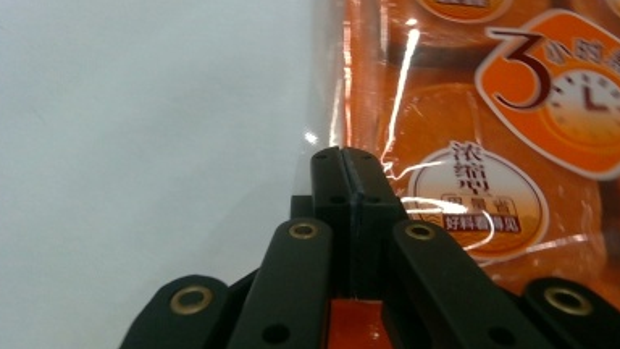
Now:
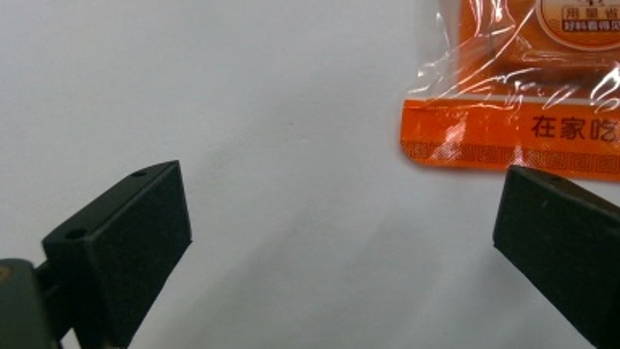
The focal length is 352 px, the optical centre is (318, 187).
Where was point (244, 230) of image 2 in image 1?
out of view
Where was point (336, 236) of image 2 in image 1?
out of view
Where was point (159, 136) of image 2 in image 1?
out of view
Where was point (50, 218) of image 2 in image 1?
out of view
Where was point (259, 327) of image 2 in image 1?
out of view
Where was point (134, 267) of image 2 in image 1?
on the gripper
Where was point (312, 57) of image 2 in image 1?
[138, 232]
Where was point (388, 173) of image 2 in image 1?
out of view
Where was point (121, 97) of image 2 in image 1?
out of view
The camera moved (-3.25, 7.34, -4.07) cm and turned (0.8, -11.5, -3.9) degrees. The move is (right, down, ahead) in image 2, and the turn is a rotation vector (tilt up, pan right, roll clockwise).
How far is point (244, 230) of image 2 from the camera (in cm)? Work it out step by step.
In image 1: out of view, so can't triangulate
Depth ≈ 13.3 cm
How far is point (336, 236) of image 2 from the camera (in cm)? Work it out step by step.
In image 1: out of view, so can't triangulate
Depth ≈ 12.8 cm
